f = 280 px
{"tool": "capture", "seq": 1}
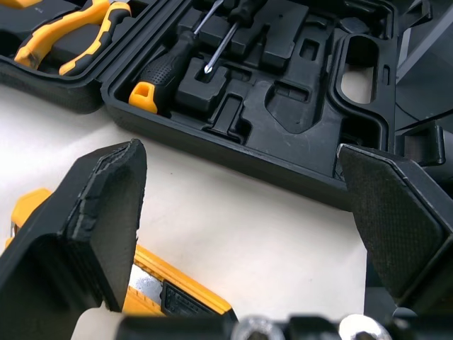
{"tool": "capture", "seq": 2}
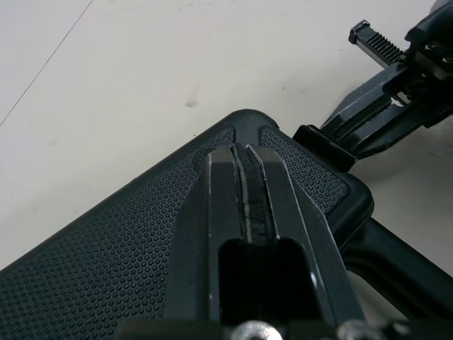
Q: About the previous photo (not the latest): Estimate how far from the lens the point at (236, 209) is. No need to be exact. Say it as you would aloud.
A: Seventeen centimetres
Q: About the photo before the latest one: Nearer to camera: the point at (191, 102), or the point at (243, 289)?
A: The point at (243, 289)
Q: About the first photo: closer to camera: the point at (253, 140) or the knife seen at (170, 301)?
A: The knife seen at (170, 301)
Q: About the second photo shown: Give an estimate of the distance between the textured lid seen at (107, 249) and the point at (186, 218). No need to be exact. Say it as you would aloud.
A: Six centimetres
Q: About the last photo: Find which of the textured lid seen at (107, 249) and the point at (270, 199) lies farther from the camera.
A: The textured lid seen at (107, 249)
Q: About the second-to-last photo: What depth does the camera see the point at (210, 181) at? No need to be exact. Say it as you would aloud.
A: Eighteen centimetres
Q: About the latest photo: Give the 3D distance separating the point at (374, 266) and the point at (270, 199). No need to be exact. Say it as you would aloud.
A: Eight centimetres
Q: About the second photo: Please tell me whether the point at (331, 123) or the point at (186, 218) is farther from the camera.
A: The point at (331, 123)
